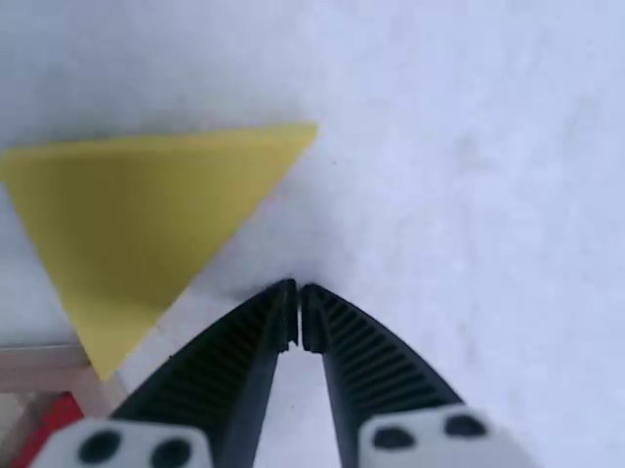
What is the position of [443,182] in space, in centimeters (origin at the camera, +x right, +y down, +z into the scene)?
(3.7, -1.2, 12.1)

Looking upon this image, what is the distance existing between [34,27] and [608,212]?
0.156 metres

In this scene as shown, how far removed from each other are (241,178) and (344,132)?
3.0 centimetres

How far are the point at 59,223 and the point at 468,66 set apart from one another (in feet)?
0.383

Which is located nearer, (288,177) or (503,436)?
(503,436)

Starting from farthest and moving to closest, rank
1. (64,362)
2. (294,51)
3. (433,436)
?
(64,362), (294,51), (433,436)

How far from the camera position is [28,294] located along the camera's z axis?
150mm

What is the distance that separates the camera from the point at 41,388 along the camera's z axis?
15.7 centimetres

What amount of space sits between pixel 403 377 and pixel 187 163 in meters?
0.074

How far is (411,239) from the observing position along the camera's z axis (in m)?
0.131

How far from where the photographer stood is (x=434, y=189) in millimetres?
123

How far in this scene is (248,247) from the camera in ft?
0.445

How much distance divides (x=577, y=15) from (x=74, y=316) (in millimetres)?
161

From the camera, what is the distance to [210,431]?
3.13 inches

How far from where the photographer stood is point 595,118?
110 millimetres

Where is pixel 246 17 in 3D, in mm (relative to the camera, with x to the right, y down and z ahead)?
(-14, -49, 104)

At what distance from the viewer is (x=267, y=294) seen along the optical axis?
0.122m

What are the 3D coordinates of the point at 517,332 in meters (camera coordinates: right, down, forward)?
(0.068, 0.034, 0.145)

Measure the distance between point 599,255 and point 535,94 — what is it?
0.055 m

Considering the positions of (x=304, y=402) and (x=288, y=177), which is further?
(x=304, y=402)

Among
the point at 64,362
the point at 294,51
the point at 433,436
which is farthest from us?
the point at 64,362

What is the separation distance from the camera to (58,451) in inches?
2.80

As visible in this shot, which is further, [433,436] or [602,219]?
[602,219]
